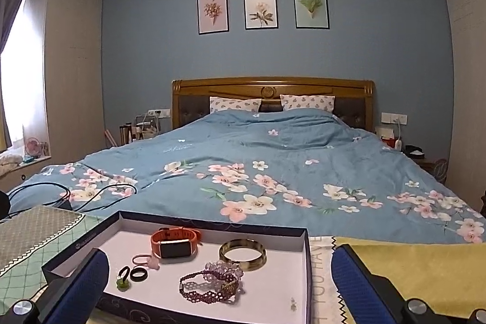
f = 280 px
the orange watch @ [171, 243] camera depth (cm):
34.4
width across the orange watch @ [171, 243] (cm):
6.4
